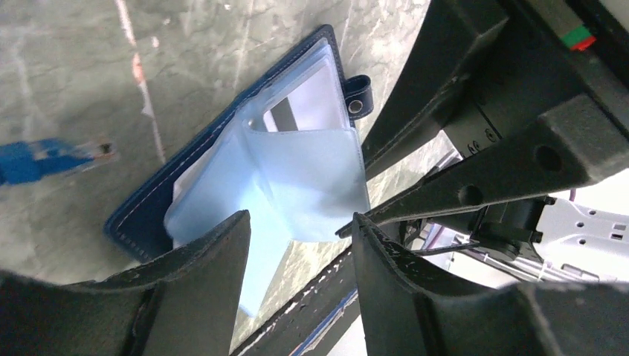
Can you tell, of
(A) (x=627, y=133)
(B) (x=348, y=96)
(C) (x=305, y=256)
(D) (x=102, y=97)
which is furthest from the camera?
(C) (x=305, y=256)

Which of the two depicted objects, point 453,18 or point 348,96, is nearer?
point 453,18

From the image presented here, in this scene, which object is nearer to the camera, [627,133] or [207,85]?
[627,133]

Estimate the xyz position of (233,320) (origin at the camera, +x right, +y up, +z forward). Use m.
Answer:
(-0.030, -0.054, 0.120)

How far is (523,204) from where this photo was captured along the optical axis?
0.378m

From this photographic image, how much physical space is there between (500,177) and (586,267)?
1.121 feet

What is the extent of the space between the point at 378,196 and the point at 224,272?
0.246 metres

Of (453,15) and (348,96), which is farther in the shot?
(348,96)

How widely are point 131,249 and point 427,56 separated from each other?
0.448 ft

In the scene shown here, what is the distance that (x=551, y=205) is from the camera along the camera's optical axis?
36.0cm

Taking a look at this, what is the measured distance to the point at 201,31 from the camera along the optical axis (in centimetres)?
13.2

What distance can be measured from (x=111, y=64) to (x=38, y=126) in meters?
0.030

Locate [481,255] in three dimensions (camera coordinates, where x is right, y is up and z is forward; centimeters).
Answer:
(38.7, -17.9, 73.9)

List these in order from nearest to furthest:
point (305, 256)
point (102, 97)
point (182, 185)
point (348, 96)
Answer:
point (102, 97), point (182, 185), point (348, 96), point (305, 256)

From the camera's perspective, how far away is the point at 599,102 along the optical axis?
0.258 feet

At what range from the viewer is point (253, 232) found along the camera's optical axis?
168mm

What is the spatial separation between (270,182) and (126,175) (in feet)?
0.201

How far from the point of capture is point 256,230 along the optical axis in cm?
16.9

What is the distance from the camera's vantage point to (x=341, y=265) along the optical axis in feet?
1.013

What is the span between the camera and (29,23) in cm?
9.1

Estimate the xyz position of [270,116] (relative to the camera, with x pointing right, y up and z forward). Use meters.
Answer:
(-0.022, 0.031, 0.160)

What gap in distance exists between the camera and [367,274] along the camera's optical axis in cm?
10.5

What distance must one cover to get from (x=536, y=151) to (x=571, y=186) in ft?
0.041
